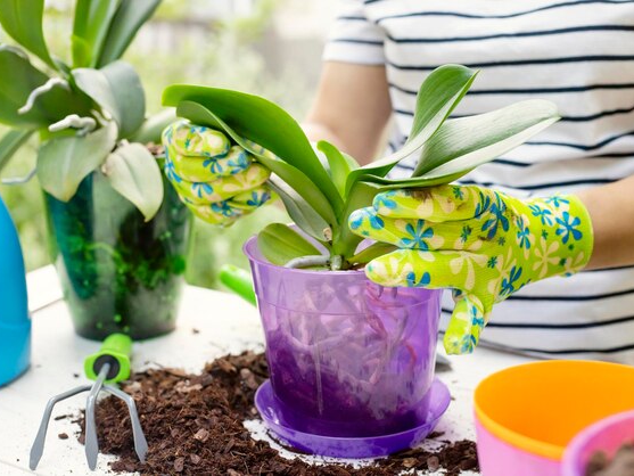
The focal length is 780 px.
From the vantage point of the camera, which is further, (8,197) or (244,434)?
(8,197)

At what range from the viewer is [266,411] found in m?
0.68

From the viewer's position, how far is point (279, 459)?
24.1 inches

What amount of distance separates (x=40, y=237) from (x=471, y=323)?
6.61 ft

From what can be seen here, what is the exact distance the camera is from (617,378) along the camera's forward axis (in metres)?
0.50

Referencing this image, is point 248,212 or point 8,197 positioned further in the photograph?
point 8,197

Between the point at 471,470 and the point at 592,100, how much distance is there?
486 millimetres

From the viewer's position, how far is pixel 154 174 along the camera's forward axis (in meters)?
0.79

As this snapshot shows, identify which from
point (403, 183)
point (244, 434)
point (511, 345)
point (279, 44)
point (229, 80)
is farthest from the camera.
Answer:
point (279, 44)

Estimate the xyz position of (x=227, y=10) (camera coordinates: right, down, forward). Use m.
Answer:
(-0.40, -1.00, 3.43)

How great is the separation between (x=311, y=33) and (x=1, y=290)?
111 inches

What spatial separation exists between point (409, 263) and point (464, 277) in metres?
0.06

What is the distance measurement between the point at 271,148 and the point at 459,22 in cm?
44

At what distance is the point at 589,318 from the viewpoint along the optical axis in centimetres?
92

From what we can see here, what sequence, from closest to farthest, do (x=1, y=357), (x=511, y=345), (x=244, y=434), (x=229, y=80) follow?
(x=244, y=434) → (x=1, y=357) → (x=511, y=345) → (x=229, y=80)

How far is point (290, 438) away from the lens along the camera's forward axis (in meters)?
0.65

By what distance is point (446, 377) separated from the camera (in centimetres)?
80

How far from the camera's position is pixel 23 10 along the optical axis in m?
0.79

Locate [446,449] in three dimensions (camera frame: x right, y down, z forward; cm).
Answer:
(11, 17, 64)

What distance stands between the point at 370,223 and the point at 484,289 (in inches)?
4.5

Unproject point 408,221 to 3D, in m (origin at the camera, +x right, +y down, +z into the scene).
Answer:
(0.06, -0.01, 0.55)

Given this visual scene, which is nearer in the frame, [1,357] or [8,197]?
[1,357]

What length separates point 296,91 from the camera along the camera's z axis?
10.0 feet
